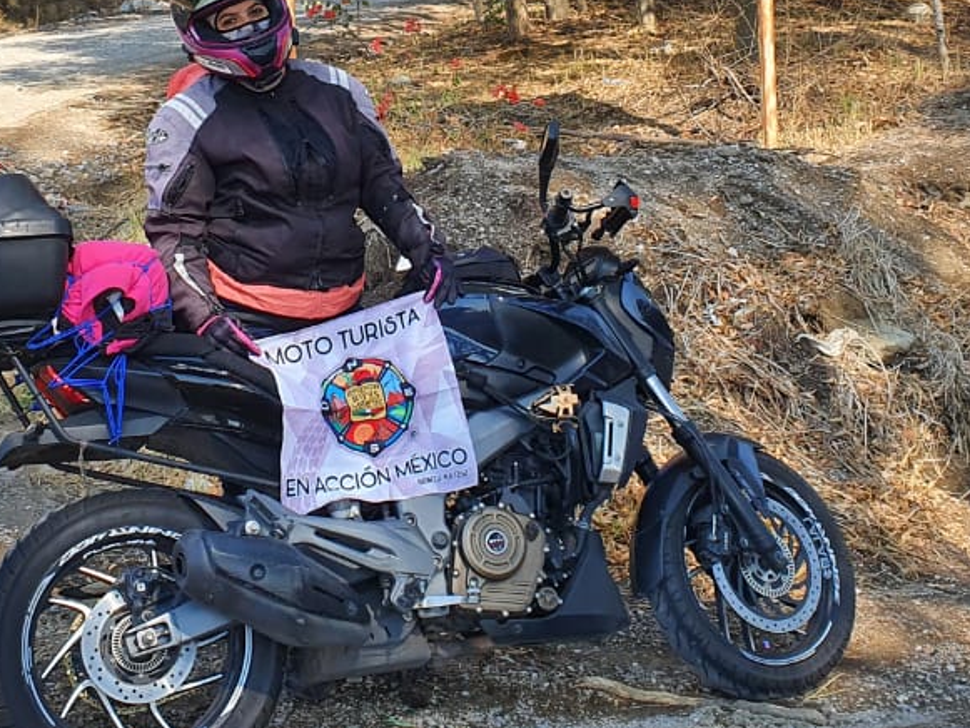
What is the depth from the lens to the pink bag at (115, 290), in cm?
371.3
